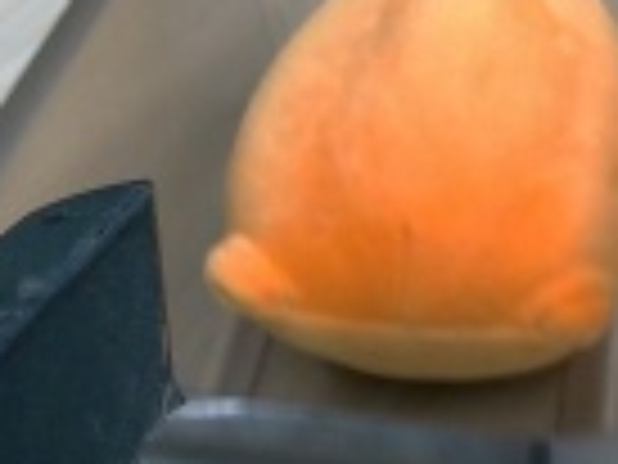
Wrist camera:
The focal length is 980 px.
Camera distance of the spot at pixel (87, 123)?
260 millimeters

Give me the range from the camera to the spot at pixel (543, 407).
305 millimeters

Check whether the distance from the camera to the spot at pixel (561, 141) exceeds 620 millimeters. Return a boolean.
false

